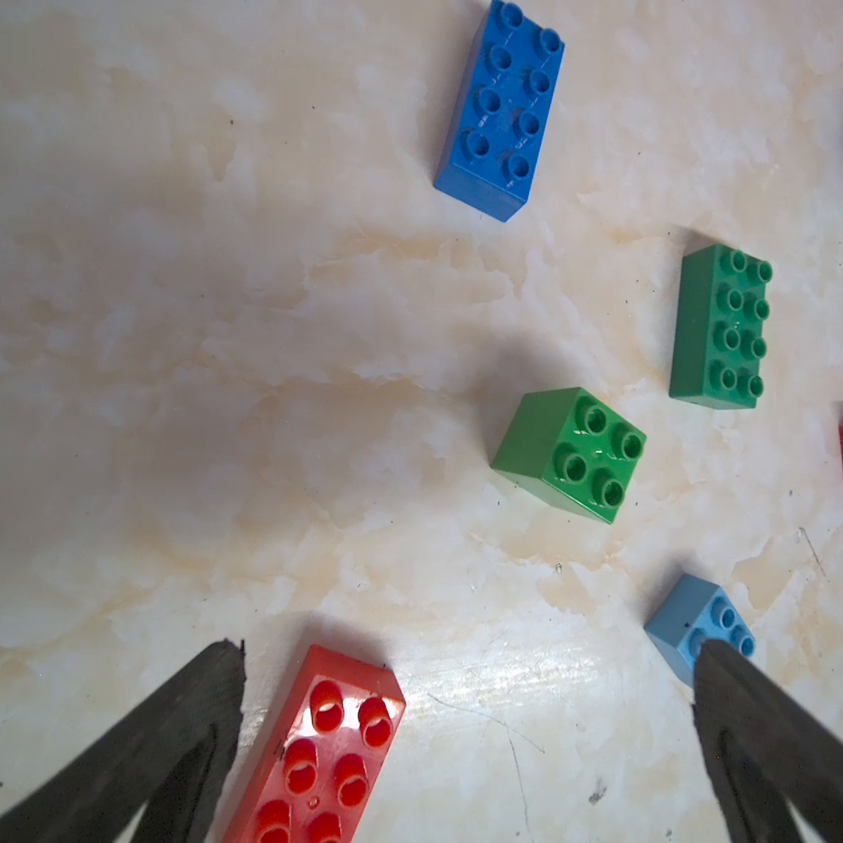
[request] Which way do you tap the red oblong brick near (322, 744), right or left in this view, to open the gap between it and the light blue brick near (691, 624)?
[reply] left
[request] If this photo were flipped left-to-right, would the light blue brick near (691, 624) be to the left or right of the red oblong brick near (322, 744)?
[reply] left
